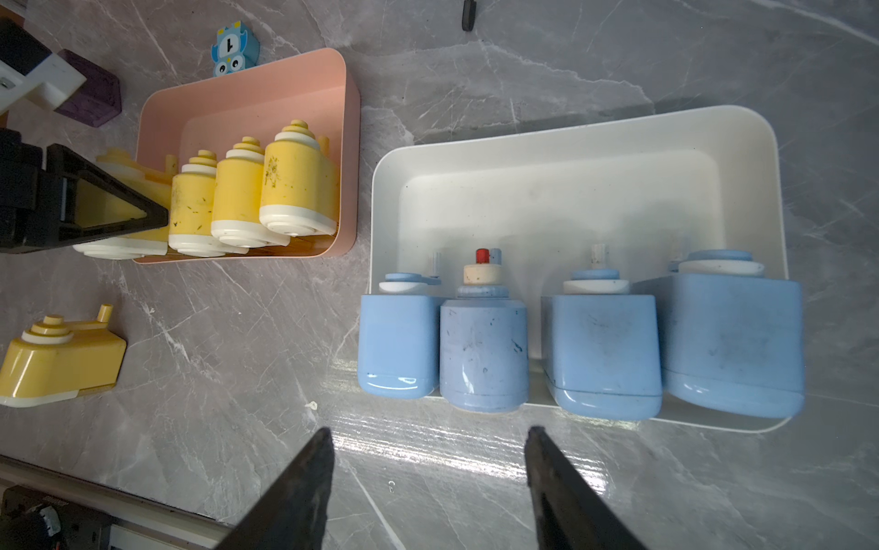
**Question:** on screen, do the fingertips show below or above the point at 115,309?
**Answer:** below

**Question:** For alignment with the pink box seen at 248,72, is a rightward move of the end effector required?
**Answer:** no

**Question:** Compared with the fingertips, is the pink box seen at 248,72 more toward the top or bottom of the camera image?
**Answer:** top

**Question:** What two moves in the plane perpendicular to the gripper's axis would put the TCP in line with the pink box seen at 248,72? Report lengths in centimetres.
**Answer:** 19.2 to the left, 11.5 up

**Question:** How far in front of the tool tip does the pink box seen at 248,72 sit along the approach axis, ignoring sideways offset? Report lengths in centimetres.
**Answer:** 30.6

